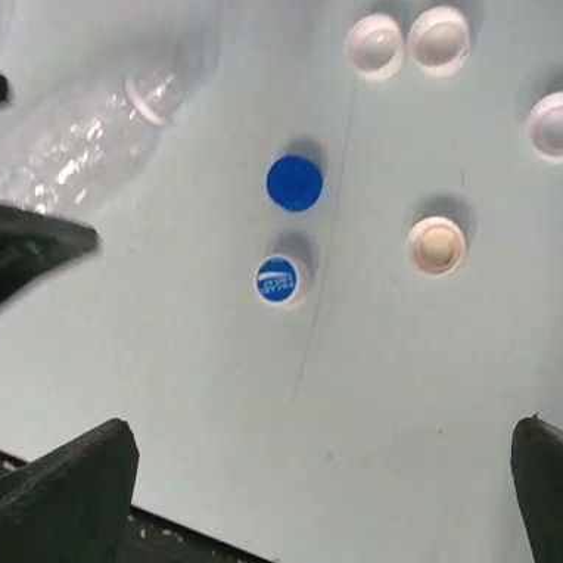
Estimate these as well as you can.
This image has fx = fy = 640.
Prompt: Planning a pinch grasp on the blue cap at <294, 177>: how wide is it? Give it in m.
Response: The blue cap at <294, 177>: about 0.032 metres.

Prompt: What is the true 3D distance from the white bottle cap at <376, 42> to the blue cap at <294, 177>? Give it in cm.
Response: Looks like 8.3 centimetres.

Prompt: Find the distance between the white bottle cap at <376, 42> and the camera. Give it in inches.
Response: Its depth is about 13.2 inches.

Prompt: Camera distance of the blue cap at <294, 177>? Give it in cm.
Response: Around 35.0 centimetres.

